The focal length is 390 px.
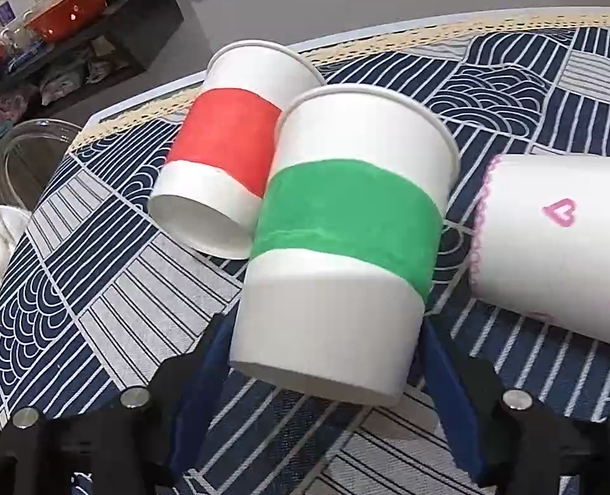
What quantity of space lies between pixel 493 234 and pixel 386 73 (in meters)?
0.193

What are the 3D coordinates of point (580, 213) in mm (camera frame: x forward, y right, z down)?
(87, 75, -8)

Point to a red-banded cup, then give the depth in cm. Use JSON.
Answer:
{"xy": [231, 147], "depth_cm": 15.5}

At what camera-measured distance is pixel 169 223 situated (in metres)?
0.176

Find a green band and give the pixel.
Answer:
(345,243)

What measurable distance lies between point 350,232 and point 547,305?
0.064 m

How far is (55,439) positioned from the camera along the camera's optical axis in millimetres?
68

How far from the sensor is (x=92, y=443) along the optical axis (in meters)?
0.070

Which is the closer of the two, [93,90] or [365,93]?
[365,93]

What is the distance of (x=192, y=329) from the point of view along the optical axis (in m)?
0.167

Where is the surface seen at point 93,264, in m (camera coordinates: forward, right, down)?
(0.213, -0.128, 0.012)

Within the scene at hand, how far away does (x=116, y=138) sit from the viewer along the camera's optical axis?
0.311 metres

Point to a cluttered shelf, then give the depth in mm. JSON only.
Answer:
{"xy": [56, 24], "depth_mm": 496}

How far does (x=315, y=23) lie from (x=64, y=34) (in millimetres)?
569

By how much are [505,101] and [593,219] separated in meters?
0.157

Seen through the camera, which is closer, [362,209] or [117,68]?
[362,209]

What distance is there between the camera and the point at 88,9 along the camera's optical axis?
512mm

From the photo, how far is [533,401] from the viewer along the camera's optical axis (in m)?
0.072

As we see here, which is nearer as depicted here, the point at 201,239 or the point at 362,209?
the point at 362,209

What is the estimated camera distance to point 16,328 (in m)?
0.198
